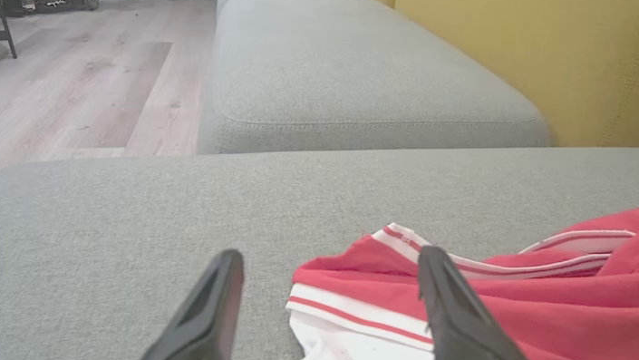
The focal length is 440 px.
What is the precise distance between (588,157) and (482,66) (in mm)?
474

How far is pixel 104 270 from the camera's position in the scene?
11.48 inches

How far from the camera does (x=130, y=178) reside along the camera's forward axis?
41.3 centimetres

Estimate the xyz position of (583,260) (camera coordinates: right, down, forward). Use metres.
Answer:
(0.146, 0.044, 0.237)

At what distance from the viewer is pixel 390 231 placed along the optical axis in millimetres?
251

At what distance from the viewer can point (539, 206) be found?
0.372 metres

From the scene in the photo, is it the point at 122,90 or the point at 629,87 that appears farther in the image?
the point at 122,90

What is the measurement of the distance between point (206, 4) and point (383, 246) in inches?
133.14

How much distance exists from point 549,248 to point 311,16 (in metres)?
1.002

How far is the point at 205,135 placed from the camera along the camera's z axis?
2.268 ft

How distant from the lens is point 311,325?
0.234m

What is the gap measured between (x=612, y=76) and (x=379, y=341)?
25.55 inches

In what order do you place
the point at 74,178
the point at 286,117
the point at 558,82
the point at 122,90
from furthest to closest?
the point at 122,90 → the point at 558,82 → the point at 286,117 → the point at 74,178

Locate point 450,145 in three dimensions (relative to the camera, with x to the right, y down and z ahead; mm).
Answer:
(199, -52, 682)

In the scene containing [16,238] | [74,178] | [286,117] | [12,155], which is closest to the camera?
[16,238]

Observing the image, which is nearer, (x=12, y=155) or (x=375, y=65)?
(x=375, y=65)

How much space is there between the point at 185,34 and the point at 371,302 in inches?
98.81

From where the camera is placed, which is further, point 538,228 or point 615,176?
point 615,176

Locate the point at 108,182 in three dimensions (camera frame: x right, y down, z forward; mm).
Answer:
(-191, 3, 404)

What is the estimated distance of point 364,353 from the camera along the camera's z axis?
0.706 feet

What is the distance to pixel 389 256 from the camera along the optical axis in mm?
254

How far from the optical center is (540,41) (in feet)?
2.681

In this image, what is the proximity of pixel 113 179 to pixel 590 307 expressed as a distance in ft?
1.269
